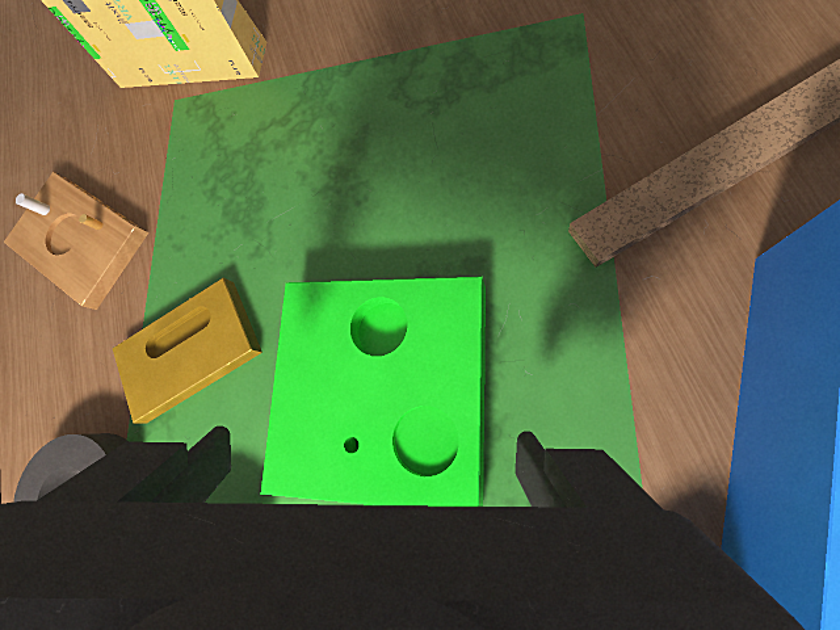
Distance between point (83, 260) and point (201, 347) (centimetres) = 11
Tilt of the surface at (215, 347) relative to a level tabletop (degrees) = 0
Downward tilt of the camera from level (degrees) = 71
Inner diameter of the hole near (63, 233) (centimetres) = 3
